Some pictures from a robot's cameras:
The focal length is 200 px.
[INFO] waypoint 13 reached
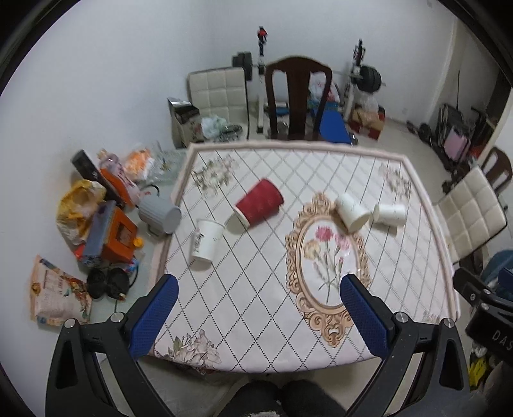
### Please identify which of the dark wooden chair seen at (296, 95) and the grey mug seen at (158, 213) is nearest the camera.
Should be the grey mug.

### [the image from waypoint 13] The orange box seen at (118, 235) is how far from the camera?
0.400 m from the camera.

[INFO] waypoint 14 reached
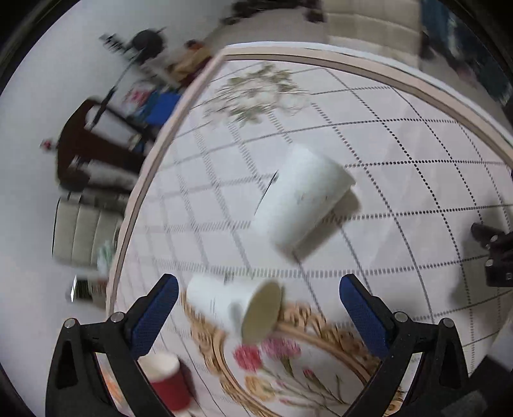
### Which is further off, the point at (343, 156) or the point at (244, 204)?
The point at (244, 204) is more distant.

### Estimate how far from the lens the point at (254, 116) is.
0.254 m, roughly.

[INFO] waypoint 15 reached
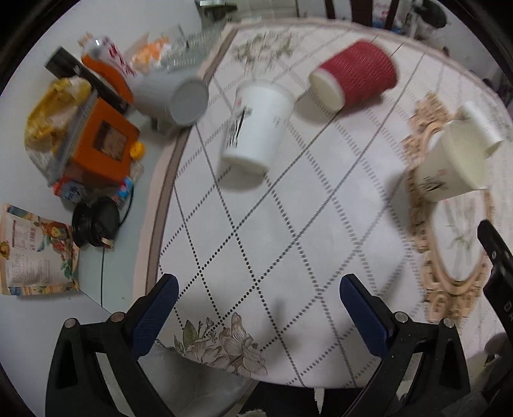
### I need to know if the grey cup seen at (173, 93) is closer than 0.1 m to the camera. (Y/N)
N.

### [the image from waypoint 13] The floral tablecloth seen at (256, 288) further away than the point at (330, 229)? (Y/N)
N.

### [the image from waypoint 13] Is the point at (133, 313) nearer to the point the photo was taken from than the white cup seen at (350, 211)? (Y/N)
Y.

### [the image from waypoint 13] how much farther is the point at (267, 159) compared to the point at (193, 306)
About 0.231 m.

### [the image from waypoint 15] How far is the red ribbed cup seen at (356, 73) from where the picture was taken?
Looks like 0.159 m.

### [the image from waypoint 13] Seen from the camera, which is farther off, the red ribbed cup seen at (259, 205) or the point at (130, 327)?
The red ribbed cup seen at (259, 205) is the more distant one.

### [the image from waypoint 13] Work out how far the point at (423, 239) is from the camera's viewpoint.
Maybe 0.442 m.

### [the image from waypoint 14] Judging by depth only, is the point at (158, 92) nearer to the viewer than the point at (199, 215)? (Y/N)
N.

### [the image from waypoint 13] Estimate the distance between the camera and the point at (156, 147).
Looks like 0.627 m.

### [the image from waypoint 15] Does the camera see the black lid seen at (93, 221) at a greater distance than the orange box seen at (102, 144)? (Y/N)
Y.

